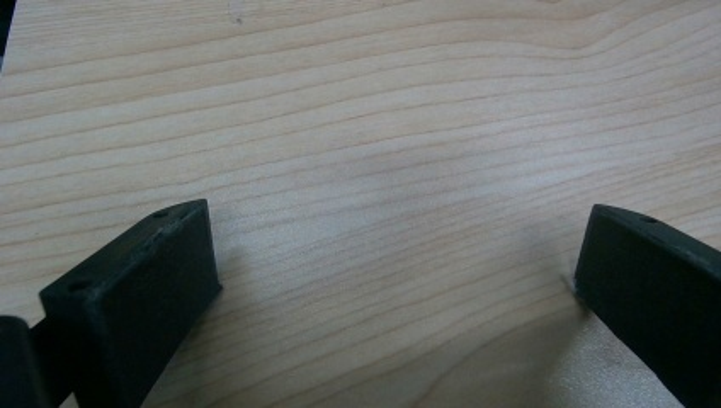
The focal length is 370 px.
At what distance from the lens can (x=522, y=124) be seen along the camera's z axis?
120 millimetres

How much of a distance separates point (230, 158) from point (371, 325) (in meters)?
0.066

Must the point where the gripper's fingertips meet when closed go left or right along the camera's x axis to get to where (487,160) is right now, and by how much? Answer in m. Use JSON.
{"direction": "right", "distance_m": 0.029}

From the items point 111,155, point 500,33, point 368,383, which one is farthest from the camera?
point 500,33

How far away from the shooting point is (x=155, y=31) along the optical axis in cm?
13.6

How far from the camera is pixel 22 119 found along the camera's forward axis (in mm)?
120

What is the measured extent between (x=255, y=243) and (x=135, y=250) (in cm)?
4.0

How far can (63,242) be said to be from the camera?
103 mm

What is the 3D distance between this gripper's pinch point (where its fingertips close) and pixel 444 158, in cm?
2.7

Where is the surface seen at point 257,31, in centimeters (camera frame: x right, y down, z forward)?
(-3.8, -6.4, 13.7)

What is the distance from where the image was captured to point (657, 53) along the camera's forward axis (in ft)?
0.436

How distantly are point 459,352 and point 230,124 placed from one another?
96 millimetres

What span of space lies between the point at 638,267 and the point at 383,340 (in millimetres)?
57

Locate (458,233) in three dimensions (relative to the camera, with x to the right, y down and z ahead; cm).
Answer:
(2.7, 0.8, 10.4)

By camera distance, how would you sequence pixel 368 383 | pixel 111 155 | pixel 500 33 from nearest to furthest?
pixel 368 383 < pixel 111 155 < pixel 500 33

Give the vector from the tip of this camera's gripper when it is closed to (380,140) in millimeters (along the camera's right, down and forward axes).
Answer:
(-3, -28, 4)

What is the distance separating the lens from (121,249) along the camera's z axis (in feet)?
0.216

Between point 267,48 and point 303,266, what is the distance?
3.24 inches

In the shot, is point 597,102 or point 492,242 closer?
point 492,242

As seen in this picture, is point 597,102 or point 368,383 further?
point 597,102

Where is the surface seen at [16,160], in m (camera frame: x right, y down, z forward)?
(-0.107, -0.014, 0.114)

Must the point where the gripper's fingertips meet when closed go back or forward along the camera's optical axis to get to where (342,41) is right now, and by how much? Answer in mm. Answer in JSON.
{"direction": "forward", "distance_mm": 21}

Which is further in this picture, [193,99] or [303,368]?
[193,99]

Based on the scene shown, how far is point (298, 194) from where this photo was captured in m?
0.109

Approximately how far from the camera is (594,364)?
9.0 centimetres

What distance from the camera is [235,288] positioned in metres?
0.098

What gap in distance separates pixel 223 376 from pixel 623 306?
89 millimetres
